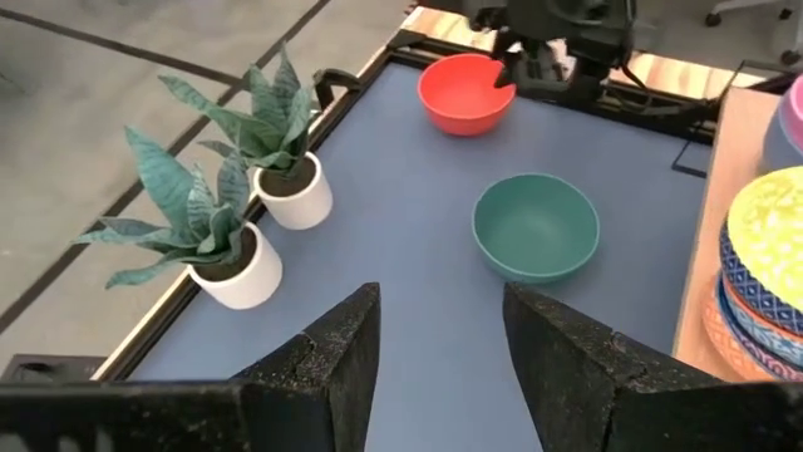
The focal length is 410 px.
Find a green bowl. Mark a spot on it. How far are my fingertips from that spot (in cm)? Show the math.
Where the fingertips would meet: pixel (442, 301), depth ~ 11.0 cm
Green bowl: pixel (536, 220), depth ~ 55.4 cm
Forward = object depth - fingertip depth = 55.4 - 11.0 = 44.4 cm
Right of the fingertips ~ 16.9 cm
Down from the fingertips ~ -3.2 cm
Straight-line distance = sqrt(forward**2 + right**2 + down**2) = sqrt(44.4**2 + 16.9**2 + (-3.2)**2) = 47.6 cm
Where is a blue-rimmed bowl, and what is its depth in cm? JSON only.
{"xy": [762, 301], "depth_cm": 23.2}
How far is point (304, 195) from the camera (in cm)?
55.1
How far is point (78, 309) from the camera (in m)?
1.607
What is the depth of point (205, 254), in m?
0.438
